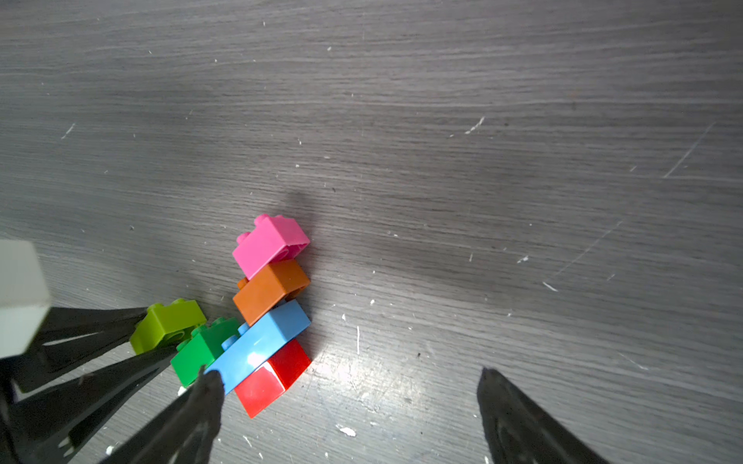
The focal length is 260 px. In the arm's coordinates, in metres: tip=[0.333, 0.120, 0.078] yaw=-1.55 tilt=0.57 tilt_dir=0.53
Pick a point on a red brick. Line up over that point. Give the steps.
Red brick: at (274, 377)
Where the gripper would land: (392, 327)
Gap right in the image ≈ -0.062 m
Gap up in the image ≈ -0.024 m
Image right, in the arm's axes = (cos(yaw), sin(yaw)) = (cos(-1.55), sin(-1.55)) = (0.021, -1.000)
Image up, in the arm's axes = (-sin(yaw), cos(yaw)) = (1.000, 0.021)
Move = gap right · image right + gap up · image up = -0.062 · (0.021, -1.000) + (-0.024) · (1.000, 0.021) = (-0.025, 0.061) m
Target = tip + move = (0.333, 0.120) + (-0.025, 0.061) = (0.308, 0.181) m
Distance to move = √((-0.025)² + 0.061²) = 0.066 m
Lined up to begin with (within 0.02 m)? 0.066 ≥ 0.02, so no
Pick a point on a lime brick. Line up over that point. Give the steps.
Lime brick: at (167, 324)
Where the gripper would land: (392, 327)
Gap right in the image ≈ -0.142 m
Gap up in the image ≈ -0.003 m
Image right, in the arm's axes = (cos(yaw), sin(yaw)) = (cos(-1.55), sin(-1.55)) = (0.021, -1.000)
Image up, in the arm's axes = (-sin(yaw), cos(yaw)) = (1.000, 0.021)
Move = gap right · image right + gap up · image up = -0.142 · (0.021, -1.000) + (-0.003) · (1.000, 0.021) = (-0.006, 0.142) m
Target = tip + move = (0.333, 0.120) + (-0.006, 0.142) = (0.327, 0.262) m
Distance to move = √((-0.006)² + 0.142²) = 0.142 m
Lined up to begin with (within 0.02 m)? 0.142 ≥ 0.02, so no
